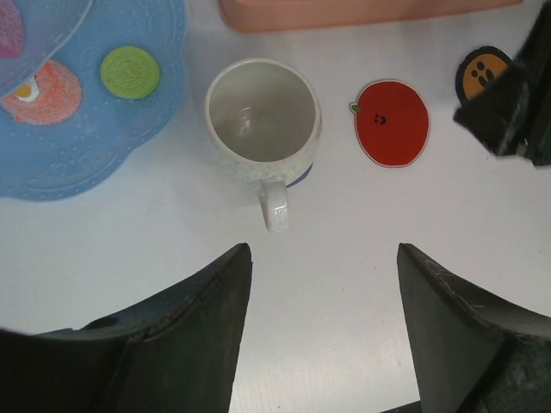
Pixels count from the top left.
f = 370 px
Query: Please identify which of the cream mug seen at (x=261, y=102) and the green disc is closest to the gripper fingertips.
Result: the cream mug
